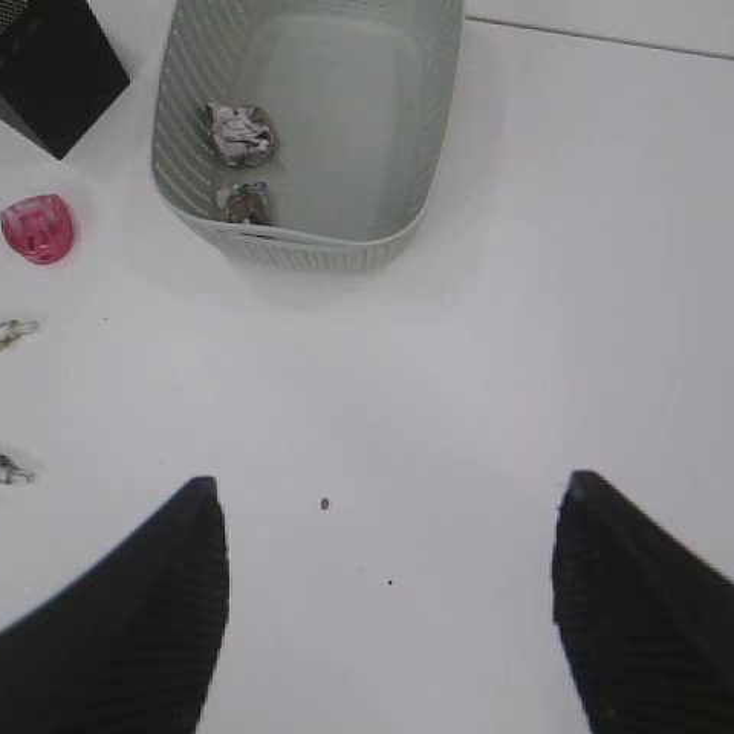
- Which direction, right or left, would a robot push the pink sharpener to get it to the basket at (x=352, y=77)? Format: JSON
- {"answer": "right"}
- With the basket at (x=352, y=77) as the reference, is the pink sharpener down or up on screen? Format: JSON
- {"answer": "down"}
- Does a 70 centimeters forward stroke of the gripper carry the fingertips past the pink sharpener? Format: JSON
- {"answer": true}
